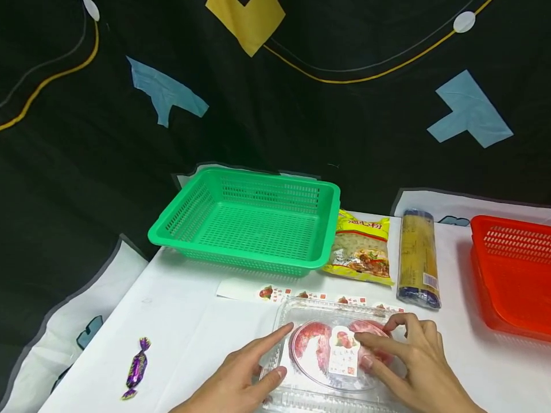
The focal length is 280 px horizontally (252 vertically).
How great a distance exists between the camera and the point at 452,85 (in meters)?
0.435

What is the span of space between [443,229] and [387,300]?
0.274m

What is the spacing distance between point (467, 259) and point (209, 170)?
64.0cm

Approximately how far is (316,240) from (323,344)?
0.279 meters

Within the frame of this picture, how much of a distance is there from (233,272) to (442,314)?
1.383 ft

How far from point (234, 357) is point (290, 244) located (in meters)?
0.312

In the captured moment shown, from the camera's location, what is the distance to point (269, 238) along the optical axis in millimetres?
654

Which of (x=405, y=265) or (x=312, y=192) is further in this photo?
(x=312, y=192)

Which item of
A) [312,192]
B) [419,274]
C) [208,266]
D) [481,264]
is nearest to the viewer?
[481,264]

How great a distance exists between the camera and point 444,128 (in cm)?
49.3

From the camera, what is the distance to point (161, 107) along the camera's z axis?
1.778ft

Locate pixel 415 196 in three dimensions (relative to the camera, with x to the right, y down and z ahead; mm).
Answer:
(339, -28, 646)

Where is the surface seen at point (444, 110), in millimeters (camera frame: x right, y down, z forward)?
(302, -193, 469)

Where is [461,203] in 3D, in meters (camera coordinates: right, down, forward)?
(0.442, -0.008, 0.620)

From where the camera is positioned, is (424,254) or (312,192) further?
(312,192)

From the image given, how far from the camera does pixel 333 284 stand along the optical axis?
56.2 centimetres

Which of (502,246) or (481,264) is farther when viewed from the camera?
(502,246)

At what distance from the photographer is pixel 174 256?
63.7 cm

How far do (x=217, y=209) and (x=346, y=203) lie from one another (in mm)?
331

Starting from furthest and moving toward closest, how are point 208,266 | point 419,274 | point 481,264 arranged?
point 208,266 → point 419,274 → point 481,264

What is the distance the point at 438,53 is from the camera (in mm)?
405

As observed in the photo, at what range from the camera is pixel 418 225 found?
0.637 meters

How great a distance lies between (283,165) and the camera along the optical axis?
0.665m
